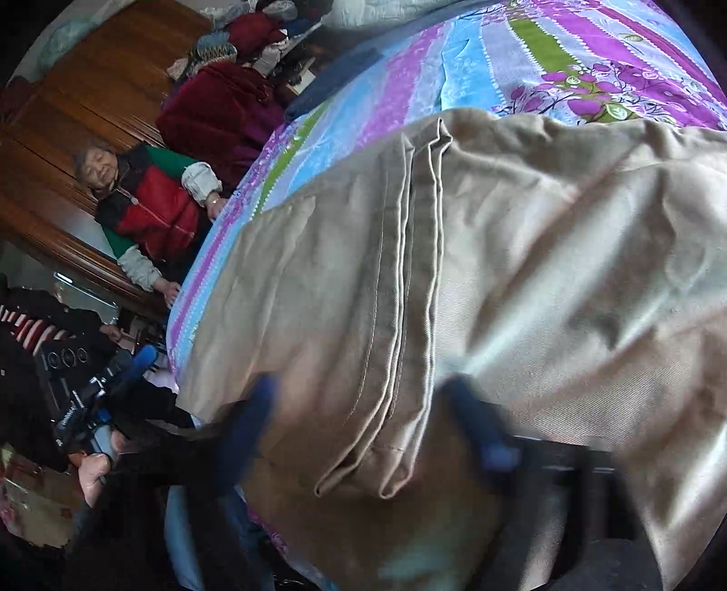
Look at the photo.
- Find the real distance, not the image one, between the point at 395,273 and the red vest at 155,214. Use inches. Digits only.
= 42.7
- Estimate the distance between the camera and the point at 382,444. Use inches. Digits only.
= 4.1
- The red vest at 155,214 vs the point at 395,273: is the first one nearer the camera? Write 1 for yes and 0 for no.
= 0
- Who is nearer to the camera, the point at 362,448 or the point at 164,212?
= point at 362,448
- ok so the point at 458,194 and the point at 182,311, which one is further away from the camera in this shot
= point at 182,311
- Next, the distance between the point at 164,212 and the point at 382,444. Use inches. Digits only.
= 43.8
